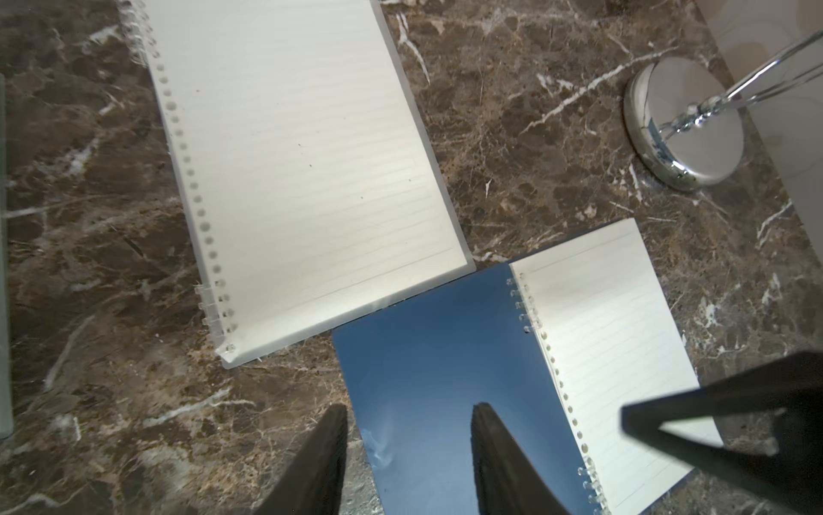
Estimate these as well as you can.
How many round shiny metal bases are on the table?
Just one

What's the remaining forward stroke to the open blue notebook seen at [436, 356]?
around 0.101 meters

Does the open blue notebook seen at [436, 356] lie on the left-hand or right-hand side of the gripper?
right

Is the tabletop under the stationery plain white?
No, it's brown marbled with pale veins.

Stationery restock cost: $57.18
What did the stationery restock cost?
The stationery restock cost $57.18.

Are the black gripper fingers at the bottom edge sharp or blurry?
Blurry

